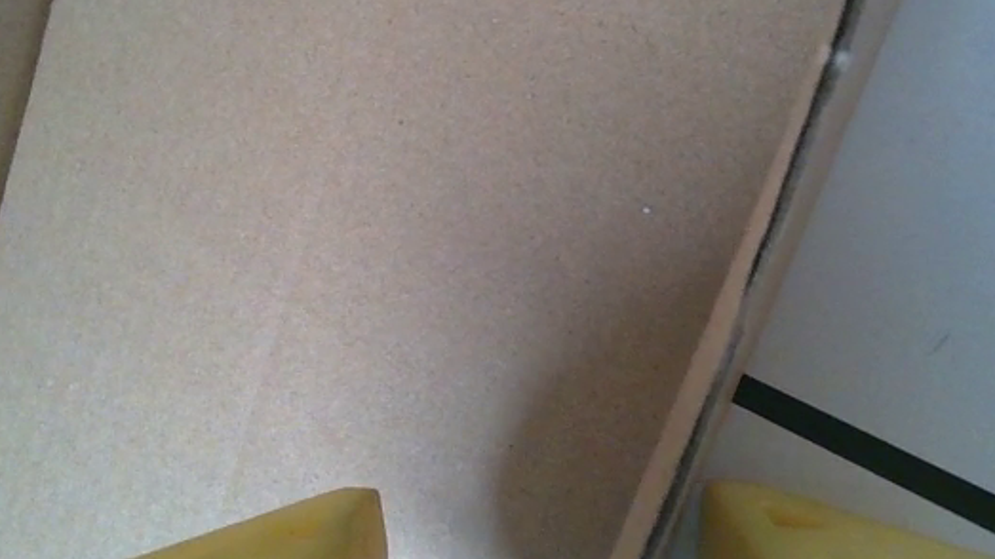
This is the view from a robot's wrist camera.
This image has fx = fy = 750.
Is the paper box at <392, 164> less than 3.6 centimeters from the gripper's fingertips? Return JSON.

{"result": false}

